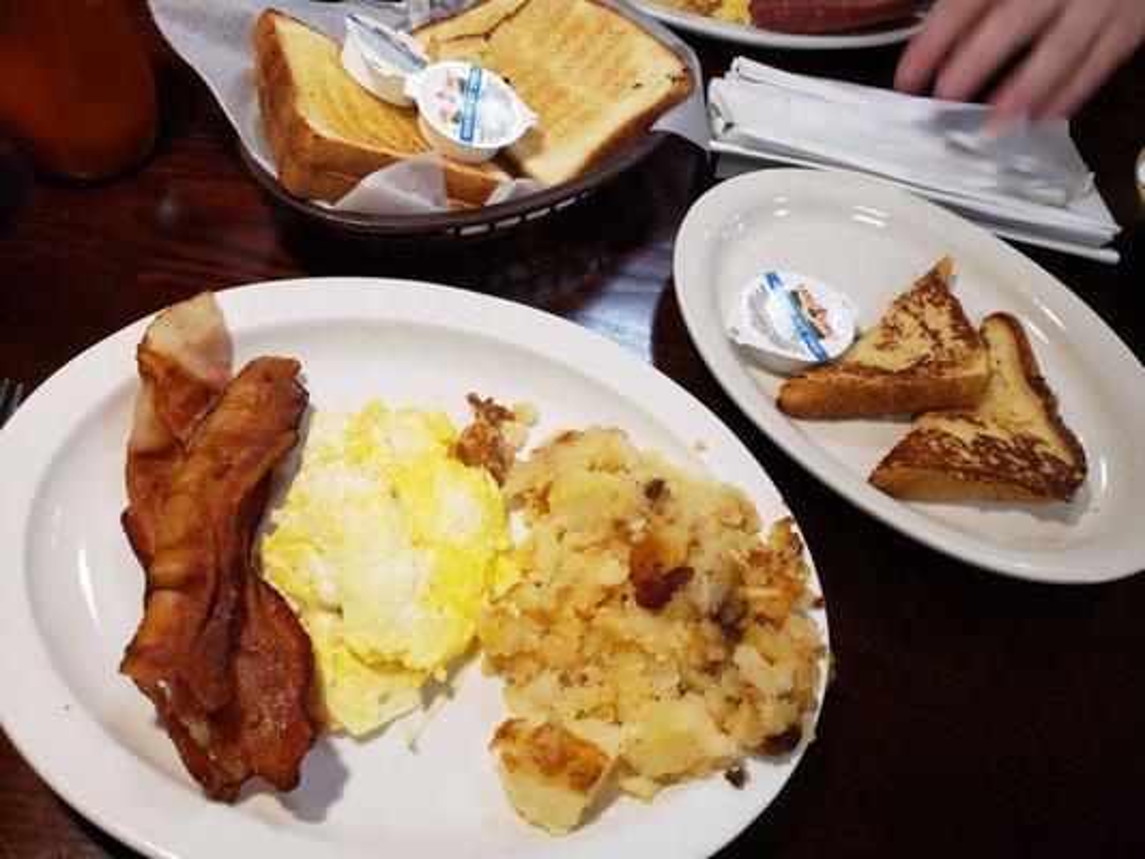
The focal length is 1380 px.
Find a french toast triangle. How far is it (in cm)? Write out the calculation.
Pixel: (991, 437)
Endpoints: (892, 494), (1055, 398)
Size in the image = sqrt((1055 - 892)^2 + (494 - 398)^2) = 189 px
Physical size ≈ 8.5 cm
Depth = focal length * physical size / size in the image = 1380 * 8.5 / 189 = 62.1 cm
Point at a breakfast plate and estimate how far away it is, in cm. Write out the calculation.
Pixel: (881, 269)
Endpoints: (709, 192), (1143, 531)
Size in the image = sqrt((1143 - 709)^2 + (531 - 192)^2) = 551 px
Physical size ≈ 26.8 cm
Depth = focal length * physical size / size in the image = 1380 * 26.8 / 551 = 67.1 cm
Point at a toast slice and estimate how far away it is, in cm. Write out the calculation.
Pixel: (338, 119)
Endpoints: (256, 63), (482, 202)
Size in the image = sqrt((482 - 256)^2 + (202 - 63)^2) = 265 px
Physical size ≈ 12.5 cm
Depth = focal length * physical size / size in the image = 1380 * 12.5 / 265 = 65.1 cm
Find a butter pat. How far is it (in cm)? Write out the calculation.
Pixel: (467, 110)
Endpoints: (407, 82), (523, 134)
Size in the image = sqrt((523 - 407)^2 + (134 - 82)^2) = 127 px
Physical size ≈ 6.2 cm
Depth = focal length * physical size / size in the image = 1380 * 6.2 / 127 = 67.4 cm
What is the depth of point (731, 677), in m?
0.510
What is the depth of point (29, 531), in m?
0.514
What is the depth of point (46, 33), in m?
0.591
